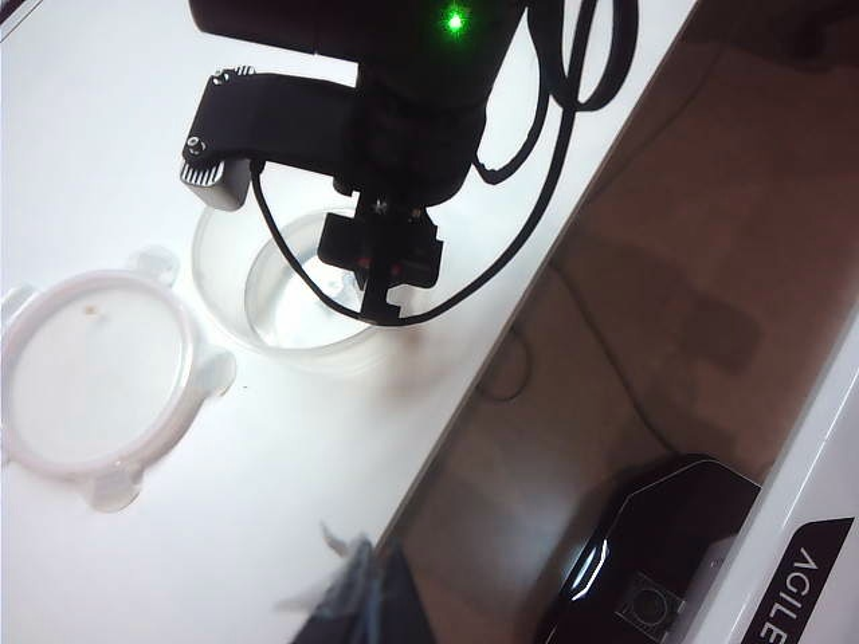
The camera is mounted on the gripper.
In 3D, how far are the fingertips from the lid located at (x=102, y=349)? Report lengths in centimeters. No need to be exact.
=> 44cm
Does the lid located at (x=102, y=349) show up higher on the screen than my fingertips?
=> yes
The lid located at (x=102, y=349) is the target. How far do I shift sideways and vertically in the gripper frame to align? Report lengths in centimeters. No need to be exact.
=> 25cm to the left / 16cm down
